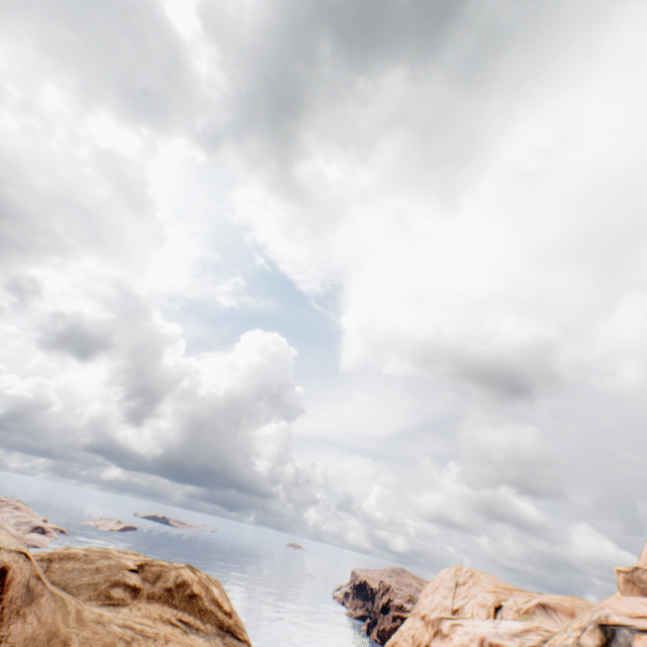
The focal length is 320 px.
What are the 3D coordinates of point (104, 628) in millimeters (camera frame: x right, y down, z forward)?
(-3618, 5038, 5348)

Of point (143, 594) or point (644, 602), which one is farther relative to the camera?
point (644, 602)

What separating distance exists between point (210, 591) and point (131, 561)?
2.24 m

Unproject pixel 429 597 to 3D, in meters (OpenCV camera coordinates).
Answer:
(18.45, 47.94, 56.50)

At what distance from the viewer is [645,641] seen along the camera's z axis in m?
13.2

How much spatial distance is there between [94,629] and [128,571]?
301 cm

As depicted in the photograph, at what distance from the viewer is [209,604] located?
794 centimetres

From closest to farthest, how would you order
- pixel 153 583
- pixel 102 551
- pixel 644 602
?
pixel 153 583
pixel 102 551
pixel 644 602

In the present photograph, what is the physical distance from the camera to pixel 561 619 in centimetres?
3394

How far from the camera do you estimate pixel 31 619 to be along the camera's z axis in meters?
4.84

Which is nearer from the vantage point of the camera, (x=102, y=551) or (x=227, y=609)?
(x=227, y=609)

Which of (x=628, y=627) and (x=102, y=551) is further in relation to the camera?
(x=628, y=627)

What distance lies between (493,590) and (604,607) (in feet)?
123

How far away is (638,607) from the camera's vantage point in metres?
16.0

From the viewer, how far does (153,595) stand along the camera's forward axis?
752cm

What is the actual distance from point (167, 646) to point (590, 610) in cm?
2279

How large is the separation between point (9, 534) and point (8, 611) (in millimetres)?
2095

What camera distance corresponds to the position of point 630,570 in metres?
32.2

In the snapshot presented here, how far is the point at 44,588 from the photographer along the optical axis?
5410 mm

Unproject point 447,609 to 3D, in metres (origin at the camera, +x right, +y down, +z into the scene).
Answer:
(19.81, 45.69, 51.75)

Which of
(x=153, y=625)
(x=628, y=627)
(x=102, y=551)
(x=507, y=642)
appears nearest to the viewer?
(x=153, y=625)

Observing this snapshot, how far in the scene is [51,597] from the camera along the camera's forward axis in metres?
5.36

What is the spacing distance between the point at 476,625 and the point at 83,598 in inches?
1057
